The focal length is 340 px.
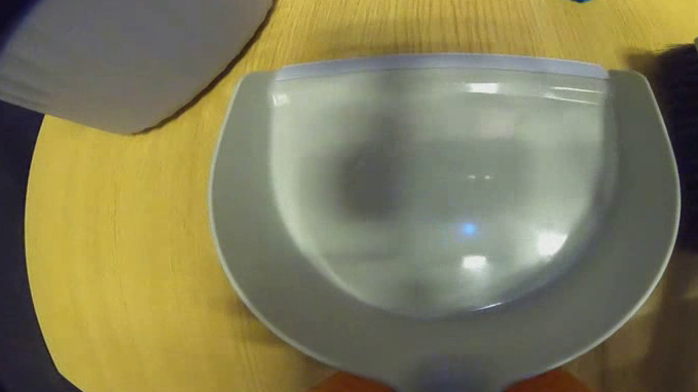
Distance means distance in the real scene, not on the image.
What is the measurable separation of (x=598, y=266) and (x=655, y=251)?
0.089ft

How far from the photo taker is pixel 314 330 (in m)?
0.118

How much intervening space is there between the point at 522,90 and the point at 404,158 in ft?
0.224

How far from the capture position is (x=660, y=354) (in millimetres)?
97

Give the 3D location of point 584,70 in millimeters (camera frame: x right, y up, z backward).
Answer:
(111, 77, -123)

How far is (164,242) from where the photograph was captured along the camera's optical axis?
194 millimetres

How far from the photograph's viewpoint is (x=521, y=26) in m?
0.149

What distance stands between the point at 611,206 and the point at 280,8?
9.78 inches

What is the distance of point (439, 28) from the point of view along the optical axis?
0.530 feet

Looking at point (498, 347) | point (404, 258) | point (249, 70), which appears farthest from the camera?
point (249, 70)

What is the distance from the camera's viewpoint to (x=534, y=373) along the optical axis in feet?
0.268

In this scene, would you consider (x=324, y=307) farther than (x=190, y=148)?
No

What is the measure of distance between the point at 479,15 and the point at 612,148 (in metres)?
0.116

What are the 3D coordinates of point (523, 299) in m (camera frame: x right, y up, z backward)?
(0.073, -0.051, -0.119)

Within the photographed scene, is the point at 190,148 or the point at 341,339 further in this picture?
the point at 190,148

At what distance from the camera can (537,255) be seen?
0.123 m

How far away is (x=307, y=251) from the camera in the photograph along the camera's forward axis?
0.152m

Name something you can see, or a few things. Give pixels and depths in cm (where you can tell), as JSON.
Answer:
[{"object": "pale garbage bin", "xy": [135, 20]}, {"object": "dustpan", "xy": [443, 194], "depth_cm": 14.0}, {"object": "wooden table", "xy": [130, 256]}]
